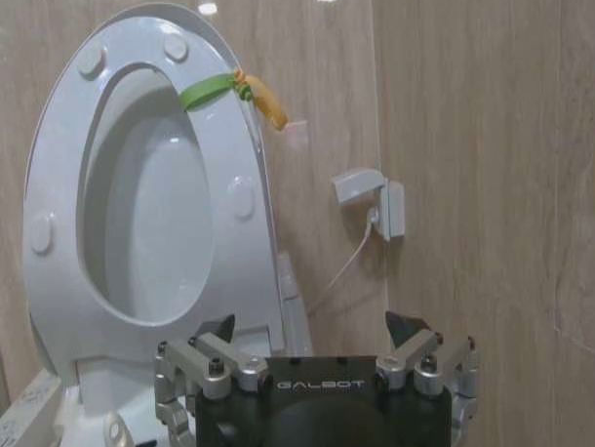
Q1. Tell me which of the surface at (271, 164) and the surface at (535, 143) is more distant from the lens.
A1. The surface at (271, 164) is more distant.

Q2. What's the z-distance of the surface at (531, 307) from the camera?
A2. I'd estimate 41.3 centimeters.

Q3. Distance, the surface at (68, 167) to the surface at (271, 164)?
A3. I'd say 45.1 centimeters.

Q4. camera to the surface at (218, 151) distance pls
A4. About 47.2 centimeters.

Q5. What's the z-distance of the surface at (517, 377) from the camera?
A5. I'd estimate 45.1 centimeters.

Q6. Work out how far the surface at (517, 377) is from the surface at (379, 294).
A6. Around 39.6 centimeters, point to point.

